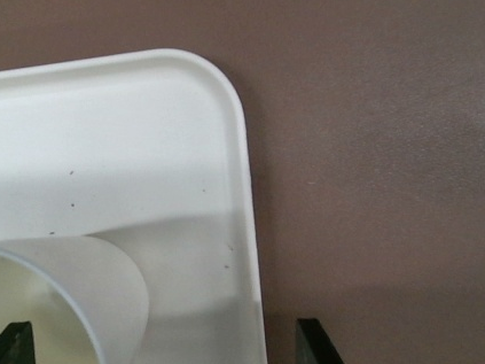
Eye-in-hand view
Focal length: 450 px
sideways offset of the tray seen at <120, 149> from fingertips (millimeters): left: 21
up/down move to align with the tray seen at <120, 149> (tool frame) (millimeters): up: 63
gripper advance to level with the tray seen at <120, 149> (millimeters): 38
